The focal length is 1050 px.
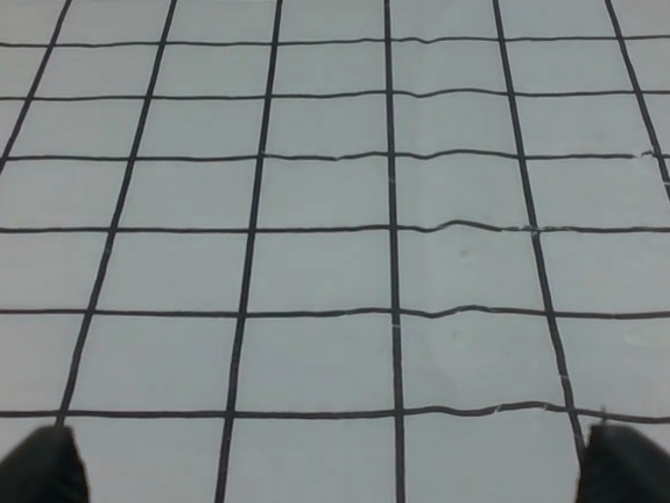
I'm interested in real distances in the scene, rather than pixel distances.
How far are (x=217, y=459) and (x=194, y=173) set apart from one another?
129mm

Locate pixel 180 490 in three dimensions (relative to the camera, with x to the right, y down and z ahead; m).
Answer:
(-0.041, 0.064, 0.281)

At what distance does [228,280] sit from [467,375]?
0.08 meters

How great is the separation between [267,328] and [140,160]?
101 mm

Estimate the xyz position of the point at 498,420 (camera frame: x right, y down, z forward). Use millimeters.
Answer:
(46, 47, 296)

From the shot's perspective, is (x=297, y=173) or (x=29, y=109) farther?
(x=29, y=109)

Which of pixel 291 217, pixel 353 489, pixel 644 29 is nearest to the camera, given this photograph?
pixel 353 489

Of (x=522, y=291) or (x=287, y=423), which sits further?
(x=522, y=291)

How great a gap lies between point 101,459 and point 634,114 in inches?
9.34

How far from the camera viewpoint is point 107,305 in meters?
0.33

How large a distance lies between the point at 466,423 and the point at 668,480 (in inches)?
7.69

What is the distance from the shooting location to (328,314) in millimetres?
328

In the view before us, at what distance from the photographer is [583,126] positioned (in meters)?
0.40

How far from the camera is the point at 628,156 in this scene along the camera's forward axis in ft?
1.26

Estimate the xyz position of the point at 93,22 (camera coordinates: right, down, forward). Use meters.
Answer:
(-0.107, -0.102, 0.465)

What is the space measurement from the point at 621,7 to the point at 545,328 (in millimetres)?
200

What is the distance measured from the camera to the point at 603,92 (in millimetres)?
414

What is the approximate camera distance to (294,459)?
28.8 cm

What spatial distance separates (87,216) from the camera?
366mm

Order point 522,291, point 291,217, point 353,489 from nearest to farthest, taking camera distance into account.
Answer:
1. point 353,489
2. point 522,291
3. point 291,217

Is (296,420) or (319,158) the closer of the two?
(296,420)

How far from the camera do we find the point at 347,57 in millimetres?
439

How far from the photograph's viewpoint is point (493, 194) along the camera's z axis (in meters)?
0.37
